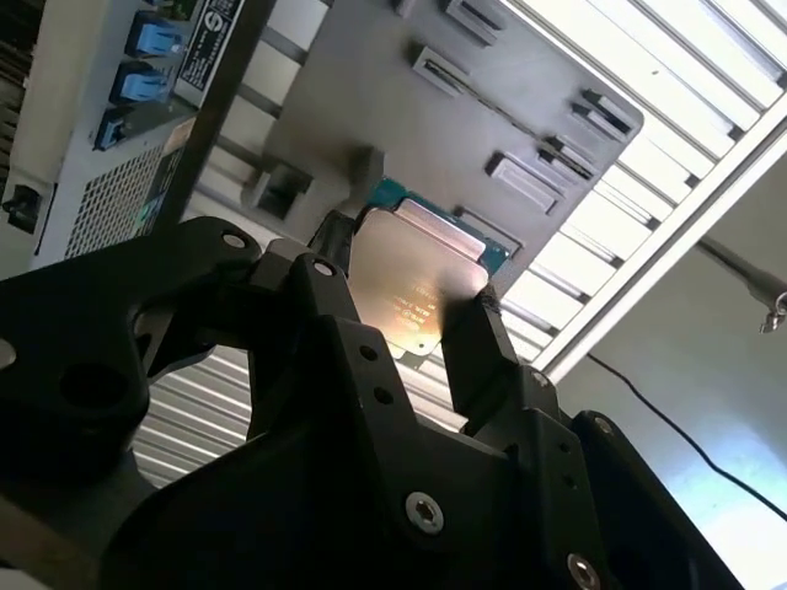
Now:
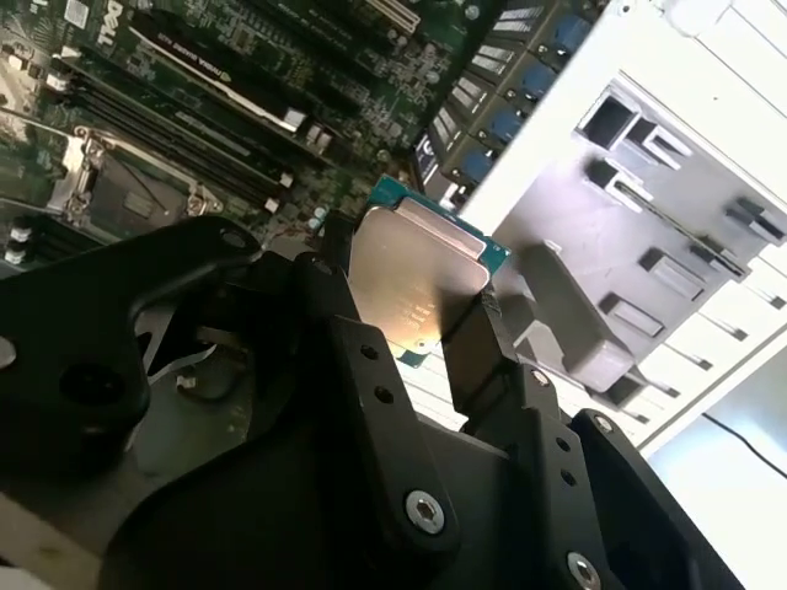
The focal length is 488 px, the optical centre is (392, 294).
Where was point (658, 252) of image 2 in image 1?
[502, 156]
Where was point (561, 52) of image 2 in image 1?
out of view
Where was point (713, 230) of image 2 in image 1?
[561, 129]
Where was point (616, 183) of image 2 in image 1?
[429, 62]
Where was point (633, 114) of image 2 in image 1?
out of view
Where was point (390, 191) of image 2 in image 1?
moved
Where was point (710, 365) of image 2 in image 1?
[586, 297]
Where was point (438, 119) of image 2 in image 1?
out of view
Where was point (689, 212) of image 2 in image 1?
[530, 106]
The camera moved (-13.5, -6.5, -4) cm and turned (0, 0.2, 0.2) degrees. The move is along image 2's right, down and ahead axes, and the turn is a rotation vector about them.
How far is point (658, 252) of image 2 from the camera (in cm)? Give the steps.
In image 1: (502, 156)
Lens distortion: small
Without the rotation = (502, 156) rotated by (0, -0.2, -0.2) degrees = (500, 156)
Disparity in x = 500 − 658 = -158 px
Pixels from centre = 500 − 392 = 108 px
Depth = (focal length × move right − pixels from centre × move ahead) ÷ disparity = (488 × (-13.5) − 108 × (-4)) ÷ (-158) = (-6588 − (-432)) ÷ (-158) = -6156 ÷ (-158) = 39.0 cm
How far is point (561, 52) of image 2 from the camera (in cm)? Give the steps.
In image 1: out of view, so can't triangulate
Depth ≈ 19.5 cm
